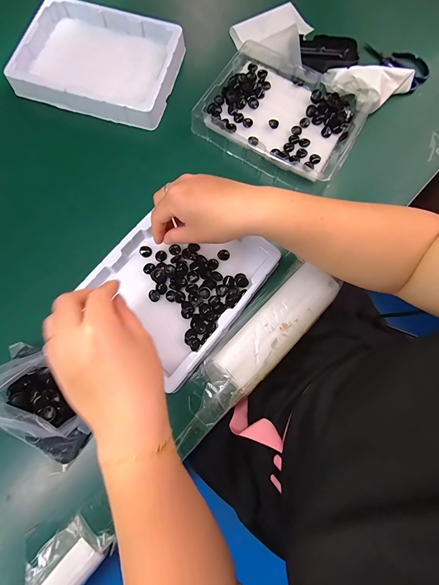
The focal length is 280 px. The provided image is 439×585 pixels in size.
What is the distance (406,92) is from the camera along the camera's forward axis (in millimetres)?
455

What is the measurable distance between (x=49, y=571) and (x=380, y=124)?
0.812 m

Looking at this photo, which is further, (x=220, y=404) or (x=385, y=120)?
(x=385, y=120)

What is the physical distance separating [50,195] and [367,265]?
0.432 meters

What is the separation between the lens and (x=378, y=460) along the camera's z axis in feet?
0.665

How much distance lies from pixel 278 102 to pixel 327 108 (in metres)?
0.074

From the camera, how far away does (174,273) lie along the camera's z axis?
0.354 metres

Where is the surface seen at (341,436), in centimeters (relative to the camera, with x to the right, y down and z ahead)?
(10.8, 12.7, 24.8)

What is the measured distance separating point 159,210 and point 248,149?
198mm

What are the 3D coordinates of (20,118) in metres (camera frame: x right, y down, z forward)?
(-0.309, -0.269, 0.434)

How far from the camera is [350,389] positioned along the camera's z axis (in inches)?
11.42

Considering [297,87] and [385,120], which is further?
[385,120]

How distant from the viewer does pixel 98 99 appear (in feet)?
1.317

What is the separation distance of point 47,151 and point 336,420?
51.2 centimetres

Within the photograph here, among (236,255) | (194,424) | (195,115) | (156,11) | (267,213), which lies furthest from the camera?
(156,11)

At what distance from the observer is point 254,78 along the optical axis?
43.7 cm

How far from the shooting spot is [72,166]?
1.357ft

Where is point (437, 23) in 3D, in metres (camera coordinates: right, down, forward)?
(0.440, -0.544, 0.567)

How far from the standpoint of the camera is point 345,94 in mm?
428

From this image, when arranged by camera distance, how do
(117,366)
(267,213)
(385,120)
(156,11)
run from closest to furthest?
(117,366), (267,213), (385,120), (156,11)

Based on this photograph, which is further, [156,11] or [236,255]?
[156,11]

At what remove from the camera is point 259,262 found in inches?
14.15

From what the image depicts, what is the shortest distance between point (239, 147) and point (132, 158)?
16.1cm
